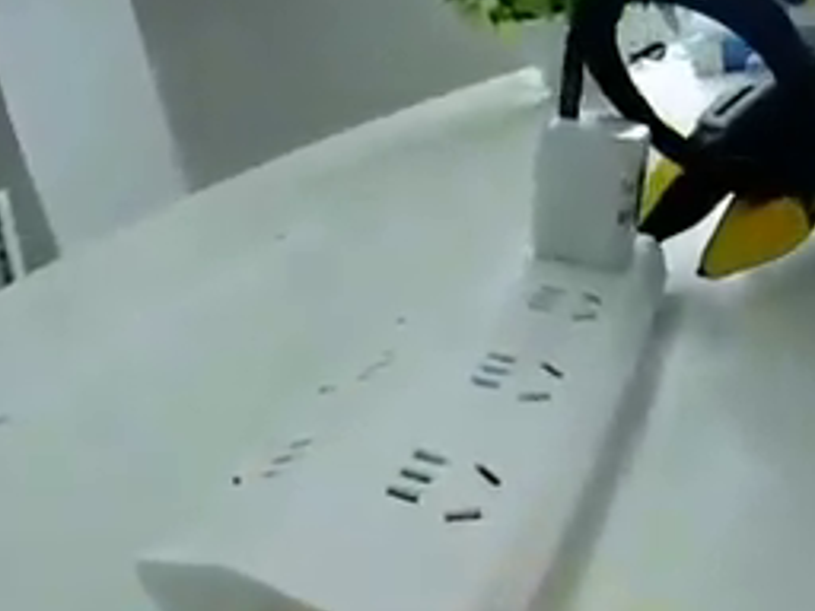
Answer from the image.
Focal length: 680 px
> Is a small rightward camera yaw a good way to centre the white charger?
Yes
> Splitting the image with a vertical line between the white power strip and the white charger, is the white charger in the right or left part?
Right
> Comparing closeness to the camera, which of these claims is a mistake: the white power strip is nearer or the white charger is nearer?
The white charger is nearer
